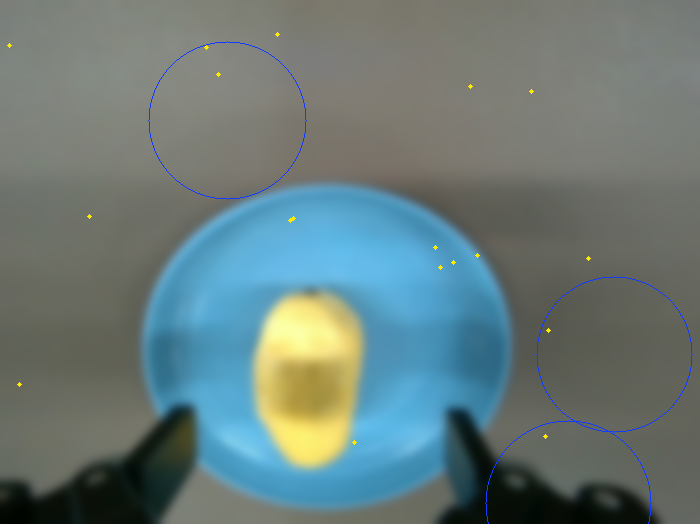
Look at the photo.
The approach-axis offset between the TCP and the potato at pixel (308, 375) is 2.8 centimetres.
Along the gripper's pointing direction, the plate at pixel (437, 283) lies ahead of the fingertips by 7.5 centimetres.
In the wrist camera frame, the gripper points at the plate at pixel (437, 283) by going up.
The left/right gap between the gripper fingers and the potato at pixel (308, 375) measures 0.9 centimetres to the left.
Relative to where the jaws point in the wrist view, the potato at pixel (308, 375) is 0.6 centimetres up.
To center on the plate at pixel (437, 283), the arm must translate right.
